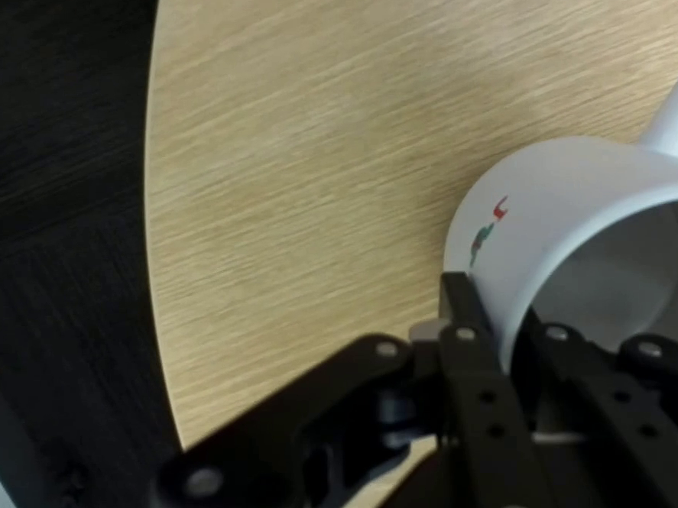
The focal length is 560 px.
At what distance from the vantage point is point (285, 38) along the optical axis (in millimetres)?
225

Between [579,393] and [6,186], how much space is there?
120.8cm

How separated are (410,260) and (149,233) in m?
0.117

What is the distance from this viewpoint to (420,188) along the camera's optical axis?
23.4 cm

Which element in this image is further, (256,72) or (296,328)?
(296,328)

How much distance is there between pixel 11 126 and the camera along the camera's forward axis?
1.062 m

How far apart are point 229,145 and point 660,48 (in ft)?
0.575

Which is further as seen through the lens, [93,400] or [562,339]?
[93,400]

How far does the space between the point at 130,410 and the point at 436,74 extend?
1.154 meters

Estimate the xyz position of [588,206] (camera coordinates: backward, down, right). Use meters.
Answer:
(-0.130, -0.011, 0.059)

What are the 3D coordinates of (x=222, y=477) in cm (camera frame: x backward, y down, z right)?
(-8.6, 3.4, -1.7)

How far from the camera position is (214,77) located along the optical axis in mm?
234

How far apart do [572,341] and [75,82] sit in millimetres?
1085

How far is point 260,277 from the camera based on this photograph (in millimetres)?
256

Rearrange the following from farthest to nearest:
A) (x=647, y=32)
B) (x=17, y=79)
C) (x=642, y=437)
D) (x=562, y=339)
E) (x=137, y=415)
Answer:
(x=137, y=415) → (x=17, y=79) → (x=647, y=32) → (x=562, y=339) → (x=642, y=437)

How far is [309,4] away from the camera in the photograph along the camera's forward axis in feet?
0.724

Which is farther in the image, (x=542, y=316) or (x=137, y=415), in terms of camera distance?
(x=137, y=415)

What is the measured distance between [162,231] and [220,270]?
0.101 ft

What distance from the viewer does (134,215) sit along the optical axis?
1073mm

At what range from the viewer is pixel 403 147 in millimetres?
230

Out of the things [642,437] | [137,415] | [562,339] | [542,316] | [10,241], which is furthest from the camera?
[137,415]

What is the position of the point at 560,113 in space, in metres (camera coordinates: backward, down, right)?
(-0.218, -0.056, 0.088)

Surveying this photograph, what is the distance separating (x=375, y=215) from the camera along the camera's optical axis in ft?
0.788
